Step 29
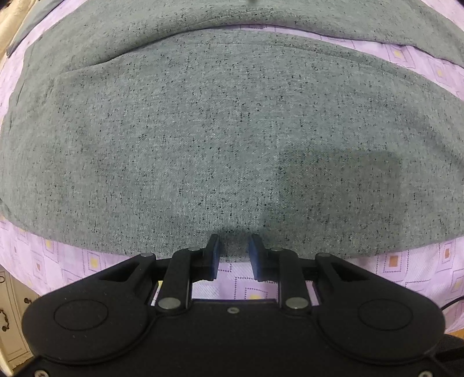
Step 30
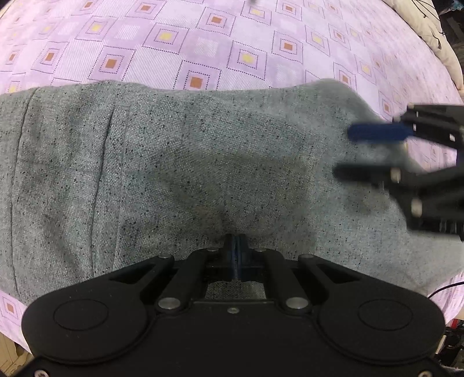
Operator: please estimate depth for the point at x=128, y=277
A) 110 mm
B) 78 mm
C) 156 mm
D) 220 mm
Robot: B)
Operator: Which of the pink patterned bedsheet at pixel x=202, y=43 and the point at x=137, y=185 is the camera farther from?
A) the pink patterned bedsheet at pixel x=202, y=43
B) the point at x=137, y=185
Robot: A)
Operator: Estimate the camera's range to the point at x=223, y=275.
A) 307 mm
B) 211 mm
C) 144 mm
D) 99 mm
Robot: D)
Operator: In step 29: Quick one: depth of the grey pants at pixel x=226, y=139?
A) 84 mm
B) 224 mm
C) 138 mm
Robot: C)
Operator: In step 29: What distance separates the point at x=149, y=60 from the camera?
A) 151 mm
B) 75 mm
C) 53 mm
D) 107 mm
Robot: A)
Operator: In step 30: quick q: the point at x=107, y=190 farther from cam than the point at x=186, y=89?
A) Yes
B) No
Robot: B)
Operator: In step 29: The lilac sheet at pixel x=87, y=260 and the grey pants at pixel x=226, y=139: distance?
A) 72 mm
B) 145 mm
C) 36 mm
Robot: B)
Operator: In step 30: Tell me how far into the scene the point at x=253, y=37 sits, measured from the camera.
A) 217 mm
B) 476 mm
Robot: A)
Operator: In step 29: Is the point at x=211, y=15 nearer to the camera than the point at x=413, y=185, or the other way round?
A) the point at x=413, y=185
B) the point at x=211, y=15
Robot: A)
